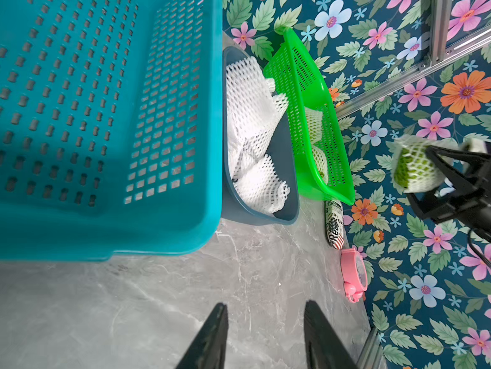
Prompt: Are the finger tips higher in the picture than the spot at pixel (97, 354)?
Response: Yes.

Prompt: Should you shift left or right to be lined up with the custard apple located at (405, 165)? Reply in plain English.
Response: Measured against the claw, the custard apple located at (405, 165) lies right.

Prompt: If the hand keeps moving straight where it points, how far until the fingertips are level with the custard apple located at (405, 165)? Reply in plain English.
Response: The approach depth from the fingertips to the custard apple located at (405, 165) is about 27.0 centimeters.

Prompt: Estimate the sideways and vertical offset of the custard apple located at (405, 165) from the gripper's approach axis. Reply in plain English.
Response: The in-plane displacement from the gripper axis to the custard apple located at (405, 165) amounts to 22.5 centimeters to the right and 3.4 centimeters down.

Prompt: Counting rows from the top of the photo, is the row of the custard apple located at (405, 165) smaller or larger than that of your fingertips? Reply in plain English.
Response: The row number is smaller for the custard apple located at (405, 165).

